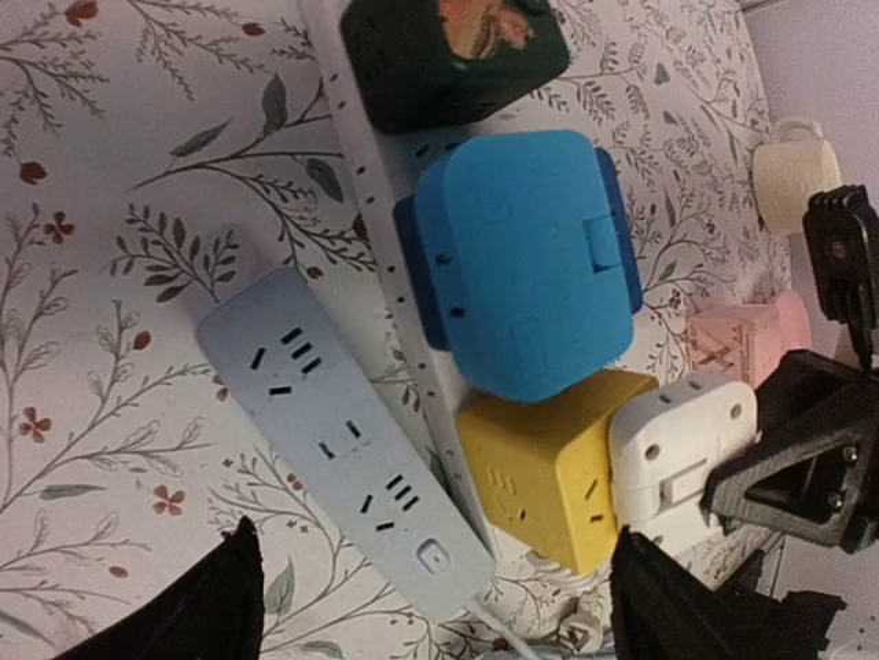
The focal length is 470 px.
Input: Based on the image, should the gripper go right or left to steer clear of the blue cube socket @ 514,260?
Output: Left
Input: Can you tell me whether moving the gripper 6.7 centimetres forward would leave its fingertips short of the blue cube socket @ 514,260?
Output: No
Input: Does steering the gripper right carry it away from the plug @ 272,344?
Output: Yes
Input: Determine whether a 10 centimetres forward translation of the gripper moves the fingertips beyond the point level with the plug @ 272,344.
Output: Yes
